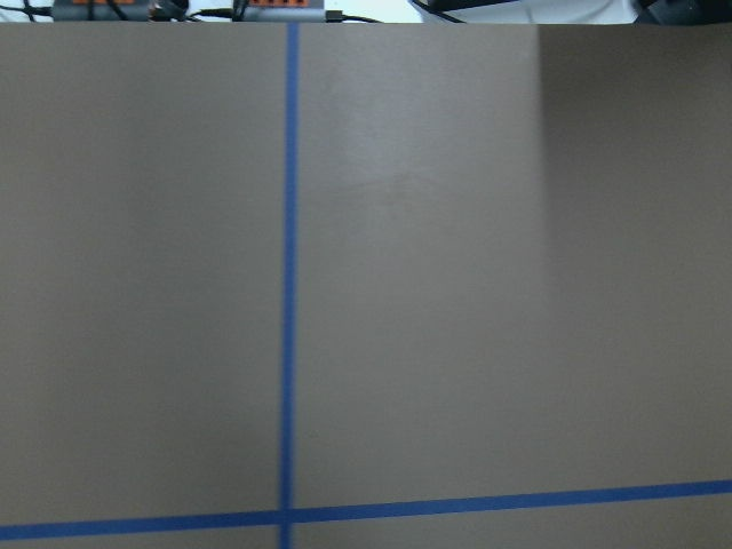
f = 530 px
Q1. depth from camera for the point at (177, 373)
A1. 40.0 centimetres

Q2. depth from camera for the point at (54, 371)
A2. 39.4 centimetres

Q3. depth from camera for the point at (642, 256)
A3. 44.3 centimetres

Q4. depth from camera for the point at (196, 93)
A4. 43.7 centimetres

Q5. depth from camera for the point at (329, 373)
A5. 40.8 centimetres

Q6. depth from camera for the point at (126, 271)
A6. 41.0 centimetres

